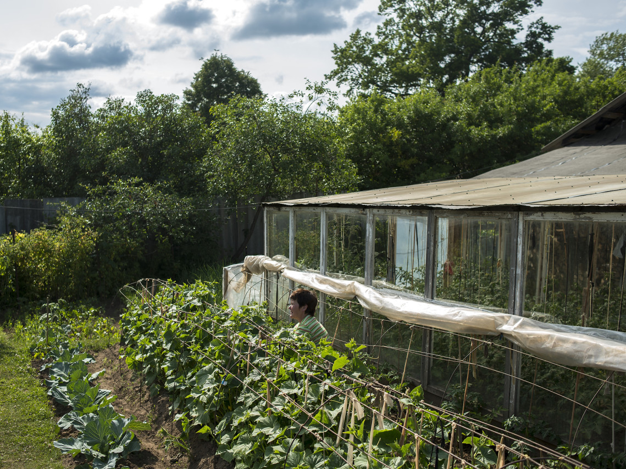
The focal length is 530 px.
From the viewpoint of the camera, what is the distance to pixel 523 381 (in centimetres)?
416

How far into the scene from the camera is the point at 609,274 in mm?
3804

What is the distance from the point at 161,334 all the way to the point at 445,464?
11.0ft

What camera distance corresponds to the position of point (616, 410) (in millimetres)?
3669

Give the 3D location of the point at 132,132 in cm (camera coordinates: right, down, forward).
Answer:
(-439, -248, 1269)

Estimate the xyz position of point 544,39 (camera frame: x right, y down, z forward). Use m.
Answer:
(10.78, -9.11, 24.80)

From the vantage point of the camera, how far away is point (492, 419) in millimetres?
4492

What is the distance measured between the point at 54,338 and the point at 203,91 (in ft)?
59.6

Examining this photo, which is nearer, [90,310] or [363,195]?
[363,195]

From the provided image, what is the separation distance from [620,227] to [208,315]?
146 inches

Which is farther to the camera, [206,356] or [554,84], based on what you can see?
[554,84]

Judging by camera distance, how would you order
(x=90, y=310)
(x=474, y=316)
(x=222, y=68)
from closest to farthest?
(x=474, y=316)
(x=90, y=310)
(x=222, y=68)

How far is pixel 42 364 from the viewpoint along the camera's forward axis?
20.4 ft

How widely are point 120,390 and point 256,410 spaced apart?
2.74 m

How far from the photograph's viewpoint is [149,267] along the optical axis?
11.3m

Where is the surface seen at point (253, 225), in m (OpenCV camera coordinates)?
(-1.41, -0.21, 12.40)

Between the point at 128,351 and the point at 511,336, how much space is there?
4.10 meters

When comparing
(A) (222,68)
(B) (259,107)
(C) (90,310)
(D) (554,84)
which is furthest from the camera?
(A) (222,68)

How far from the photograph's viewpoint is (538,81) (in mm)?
17676

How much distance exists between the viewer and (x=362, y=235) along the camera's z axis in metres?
6.11

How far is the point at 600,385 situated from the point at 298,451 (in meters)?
2.13

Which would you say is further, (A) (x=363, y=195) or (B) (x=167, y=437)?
(A) (x=363, y=195)

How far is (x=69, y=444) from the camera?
13.0 ft
